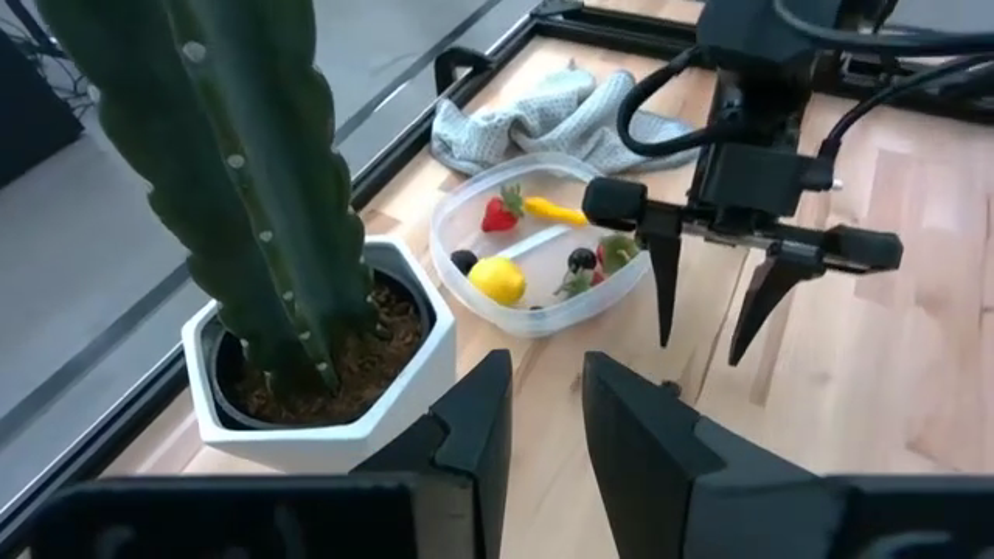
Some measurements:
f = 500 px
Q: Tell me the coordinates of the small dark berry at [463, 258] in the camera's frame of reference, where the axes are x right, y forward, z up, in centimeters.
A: (-3.4, 45.7, 2.4)
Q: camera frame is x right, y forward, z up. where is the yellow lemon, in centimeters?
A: (-0.6, 42.5, 0.6)
